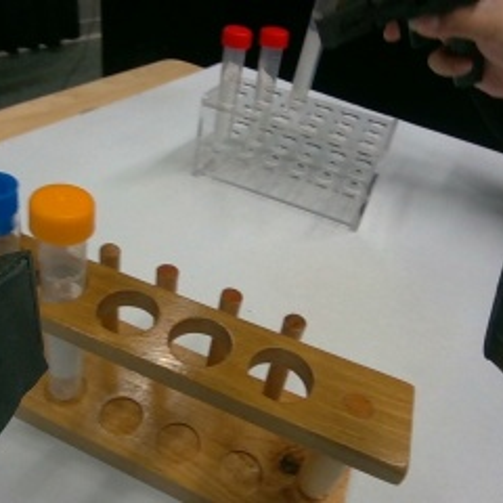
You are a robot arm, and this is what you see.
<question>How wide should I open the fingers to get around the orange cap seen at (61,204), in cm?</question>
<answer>1.9 cm</answer>
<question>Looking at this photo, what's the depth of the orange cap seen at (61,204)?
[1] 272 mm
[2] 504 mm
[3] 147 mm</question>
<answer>[3]</answer>
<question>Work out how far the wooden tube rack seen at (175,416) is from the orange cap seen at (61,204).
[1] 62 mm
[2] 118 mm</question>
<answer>[2]</answer>
